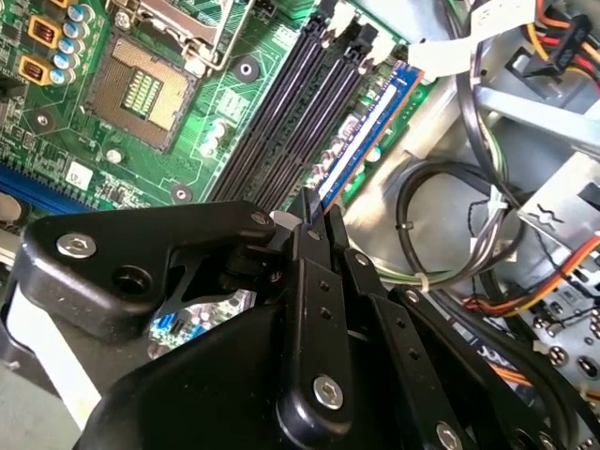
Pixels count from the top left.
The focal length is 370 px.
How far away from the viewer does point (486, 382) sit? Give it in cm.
8.7 cm

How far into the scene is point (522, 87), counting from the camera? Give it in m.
0.182 m

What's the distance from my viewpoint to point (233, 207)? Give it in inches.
4.3 in

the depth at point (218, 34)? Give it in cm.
15.9 cm

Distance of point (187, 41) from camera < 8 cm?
no

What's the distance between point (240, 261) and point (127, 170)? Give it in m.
0.124 m

